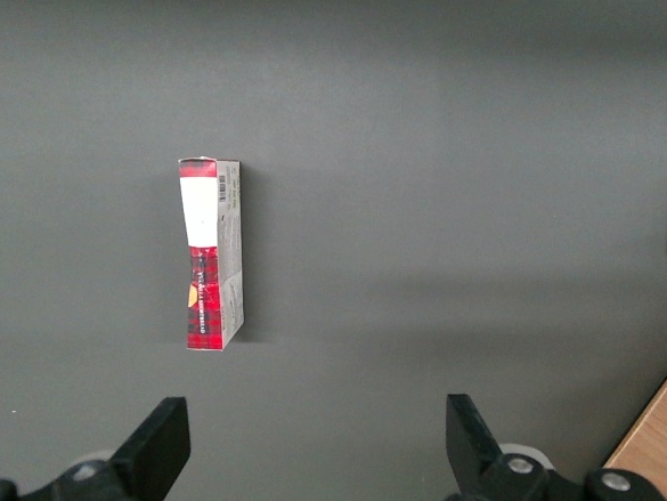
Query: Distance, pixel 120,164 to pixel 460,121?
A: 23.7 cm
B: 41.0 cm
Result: B
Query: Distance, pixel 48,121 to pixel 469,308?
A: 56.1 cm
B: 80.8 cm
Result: A
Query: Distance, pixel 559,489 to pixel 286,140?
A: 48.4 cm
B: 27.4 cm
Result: A
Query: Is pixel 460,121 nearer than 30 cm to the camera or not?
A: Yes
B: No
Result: B
